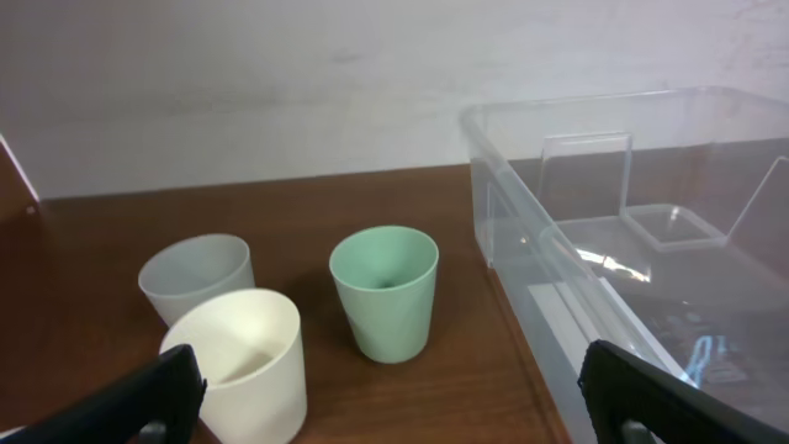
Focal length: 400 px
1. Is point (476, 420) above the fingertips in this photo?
No
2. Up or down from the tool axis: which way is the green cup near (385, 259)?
Down
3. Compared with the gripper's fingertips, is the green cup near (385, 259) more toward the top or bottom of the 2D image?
Top
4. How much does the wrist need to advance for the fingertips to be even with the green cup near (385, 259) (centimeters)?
About 20.8 centimeters
